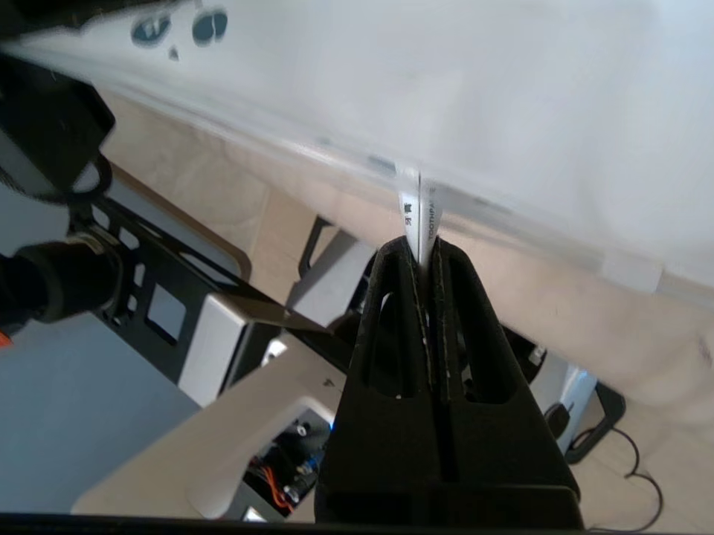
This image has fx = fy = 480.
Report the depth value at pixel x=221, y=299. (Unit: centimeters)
49.6
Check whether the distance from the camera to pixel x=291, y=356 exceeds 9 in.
Yes.
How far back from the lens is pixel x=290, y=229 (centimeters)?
122.5
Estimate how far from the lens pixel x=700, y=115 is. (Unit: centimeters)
13.0
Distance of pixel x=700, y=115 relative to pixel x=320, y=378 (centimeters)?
37.5
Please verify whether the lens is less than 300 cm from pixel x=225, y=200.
Yes.
